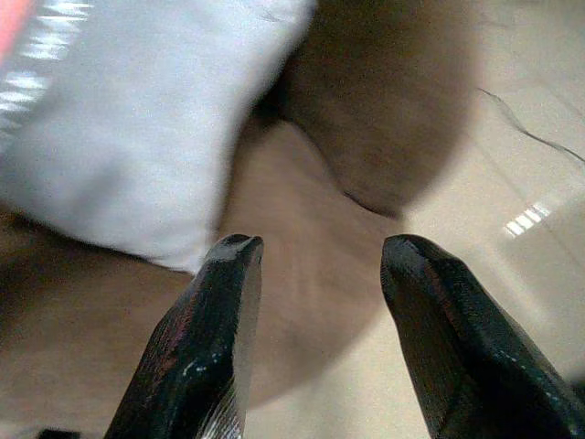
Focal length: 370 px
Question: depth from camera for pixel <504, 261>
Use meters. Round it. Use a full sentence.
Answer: From the viewpoint of this photo, pixel <504, 261> is 0.92m away.

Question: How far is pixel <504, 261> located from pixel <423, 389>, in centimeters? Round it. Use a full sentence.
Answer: The straight-line distance between pixel <504, 261> and pixel <423, 389> is 98cm.

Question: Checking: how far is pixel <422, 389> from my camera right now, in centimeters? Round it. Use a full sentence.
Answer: The camera sees pixel <422, 389> at a depth of 8cm.

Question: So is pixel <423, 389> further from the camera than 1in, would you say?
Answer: Yes.

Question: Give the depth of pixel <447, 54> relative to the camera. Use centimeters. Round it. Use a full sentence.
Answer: The z-distance from the camera to pixel <447, 54> is 42cm.

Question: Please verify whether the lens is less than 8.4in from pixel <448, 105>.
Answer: No.

